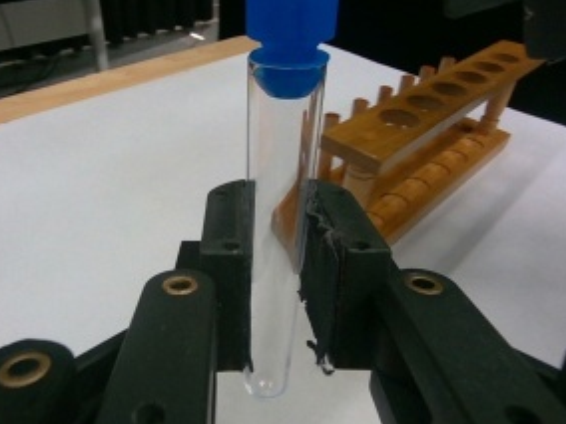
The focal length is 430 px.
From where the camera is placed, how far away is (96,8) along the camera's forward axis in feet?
4.99

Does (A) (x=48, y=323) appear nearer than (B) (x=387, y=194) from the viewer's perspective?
Yes

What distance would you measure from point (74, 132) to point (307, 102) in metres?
0.34

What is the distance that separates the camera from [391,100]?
254mm

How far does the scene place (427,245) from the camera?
0.29 m

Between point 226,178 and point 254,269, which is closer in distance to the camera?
point 254,269

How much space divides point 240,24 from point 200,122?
1.18 m

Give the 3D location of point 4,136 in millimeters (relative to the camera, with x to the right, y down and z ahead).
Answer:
(-233, -64, 335)

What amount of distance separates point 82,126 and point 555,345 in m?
0.37

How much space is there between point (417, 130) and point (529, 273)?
127 millimetres

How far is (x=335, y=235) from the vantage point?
80 millimetres

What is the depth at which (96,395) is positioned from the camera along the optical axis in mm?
64

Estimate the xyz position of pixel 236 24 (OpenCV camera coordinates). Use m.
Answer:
(-0.161, -0.637, 1.441)

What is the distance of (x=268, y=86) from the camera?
66 mm

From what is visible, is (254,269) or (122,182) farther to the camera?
(122,182)

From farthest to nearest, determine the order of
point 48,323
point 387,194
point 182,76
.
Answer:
point 182,76
point 387,194
point 48,323

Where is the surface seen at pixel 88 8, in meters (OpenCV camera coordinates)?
(-0.721, -0.757, 1.510)

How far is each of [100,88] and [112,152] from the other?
171 millimetres

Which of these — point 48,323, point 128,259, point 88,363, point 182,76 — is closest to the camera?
point 88,363

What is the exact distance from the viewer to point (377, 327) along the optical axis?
0.255ft

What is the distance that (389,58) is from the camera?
107.6cm

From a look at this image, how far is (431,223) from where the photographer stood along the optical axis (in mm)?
310

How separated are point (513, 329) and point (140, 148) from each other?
0.28 m
